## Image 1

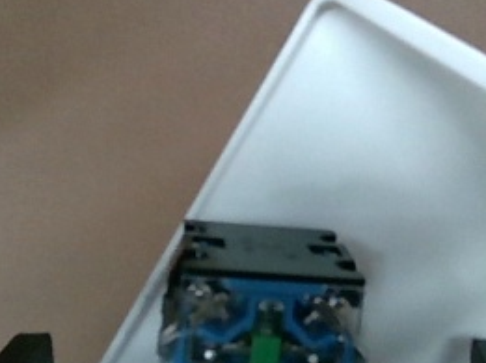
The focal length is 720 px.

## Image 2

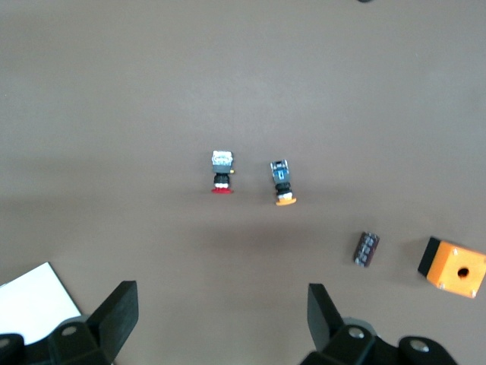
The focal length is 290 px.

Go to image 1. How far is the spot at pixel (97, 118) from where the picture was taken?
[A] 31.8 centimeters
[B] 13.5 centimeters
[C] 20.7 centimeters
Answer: [A] 31.8 centimeters
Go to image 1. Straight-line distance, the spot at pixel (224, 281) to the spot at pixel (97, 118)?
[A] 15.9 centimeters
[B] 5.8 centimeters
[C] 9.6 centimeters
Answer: [A] 15.9 centimeters
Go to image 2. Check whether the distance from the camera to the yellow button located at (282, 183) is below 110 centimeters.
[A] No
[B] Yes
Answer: [B] Yes
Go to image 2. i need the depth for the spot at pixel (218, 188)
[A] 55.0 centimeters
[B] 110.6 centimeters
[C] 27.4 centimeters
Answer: [A] 55.0 centimeters
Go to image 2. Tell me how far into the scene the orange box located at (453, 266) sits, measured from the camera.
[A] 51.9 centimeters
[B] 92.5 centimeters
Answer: [A] 51.9 centimeters
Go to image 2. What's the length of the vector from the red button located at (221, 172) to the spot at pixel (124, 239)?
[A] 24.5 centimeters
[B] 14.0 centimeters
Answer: [A] 24.5 centimeters
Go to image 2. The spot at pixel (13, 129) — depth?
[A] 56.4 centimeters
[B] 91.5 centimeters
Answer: [A] 56.4 centimeters
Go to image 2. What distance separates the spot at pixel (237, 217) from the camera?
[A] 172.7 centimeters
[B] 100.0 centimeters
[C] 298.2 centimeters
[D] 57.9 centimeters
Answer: [D] 57.9 centimeters
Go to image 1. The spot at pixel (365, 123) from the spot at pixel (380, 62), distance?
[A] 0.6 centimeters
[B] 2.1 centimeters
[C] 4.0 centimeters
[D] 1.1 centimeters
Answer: [B] 2.1 centimeters
